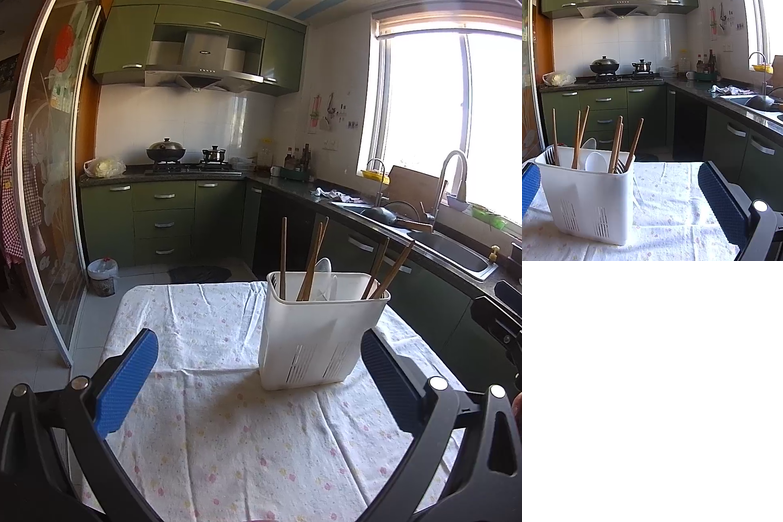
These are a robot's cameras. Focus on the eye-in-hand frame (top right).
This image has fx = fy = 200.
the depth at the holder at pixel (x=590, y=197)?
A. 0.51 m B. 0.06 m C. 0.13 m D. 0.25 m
D.
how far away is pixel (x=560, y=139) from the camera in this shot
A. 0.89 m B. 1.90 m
B.
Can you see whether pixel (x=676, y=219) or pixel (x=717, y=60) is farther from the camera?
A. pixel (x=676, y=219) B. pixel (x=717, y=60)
B.
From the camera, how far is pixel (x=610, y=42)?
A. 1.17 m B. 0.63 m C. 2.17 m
C.
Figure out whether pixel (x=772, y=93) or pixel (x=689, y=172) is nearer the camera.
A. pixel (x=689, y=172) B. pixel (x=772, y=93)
A.
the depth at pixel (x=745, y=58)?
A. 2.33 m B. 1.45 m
B.
